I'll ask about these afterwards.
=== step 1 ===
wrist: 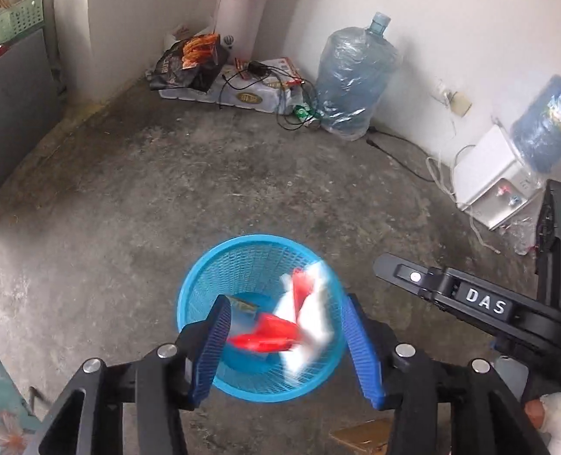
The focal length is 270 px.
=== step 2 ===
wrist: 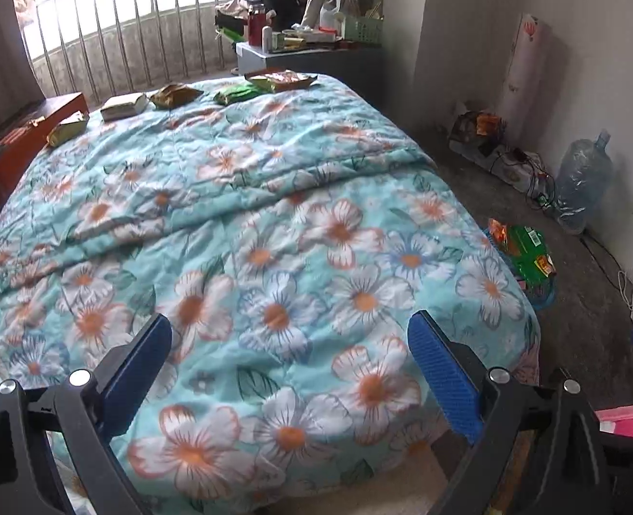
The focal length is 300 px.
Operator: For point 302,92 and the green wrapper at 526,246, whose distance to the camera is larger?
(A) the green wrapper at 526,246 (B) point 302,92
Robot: A
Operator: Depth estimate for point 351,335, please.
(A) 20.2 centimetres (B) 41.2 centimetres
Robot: A
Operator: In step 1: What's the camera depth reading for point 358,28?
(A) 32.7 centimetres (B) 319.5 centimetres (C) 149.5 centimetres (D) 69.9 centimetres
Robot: D
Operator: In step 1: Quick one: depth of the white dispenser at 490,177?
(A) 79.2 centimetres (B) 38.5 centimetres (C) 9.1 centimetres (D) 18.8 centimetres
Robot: A
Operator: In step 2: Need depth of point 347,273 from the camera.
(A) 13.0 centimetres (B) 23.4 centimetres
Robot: B
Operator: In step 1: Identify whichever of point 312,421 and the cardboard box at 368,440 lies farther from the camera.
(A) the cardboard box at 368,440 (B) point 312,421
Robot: B
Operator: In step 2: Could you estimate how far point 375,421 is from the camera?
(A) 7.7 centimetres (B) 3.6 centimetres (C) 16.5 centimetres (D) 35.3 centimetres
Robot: C
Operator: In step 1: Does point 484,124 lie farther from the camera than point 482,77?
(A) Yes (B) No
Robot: A
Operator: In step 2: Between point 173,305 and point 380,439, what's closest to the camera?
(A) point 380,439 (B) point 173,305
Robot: A
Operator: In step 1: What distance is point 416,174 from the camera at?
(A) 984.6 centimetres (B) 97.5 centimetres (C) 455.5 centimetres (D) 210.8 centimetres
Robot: B
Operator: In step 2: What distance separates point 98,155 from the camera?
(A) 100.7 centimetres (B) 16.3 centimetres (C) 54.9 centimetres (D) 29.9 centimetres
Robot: D
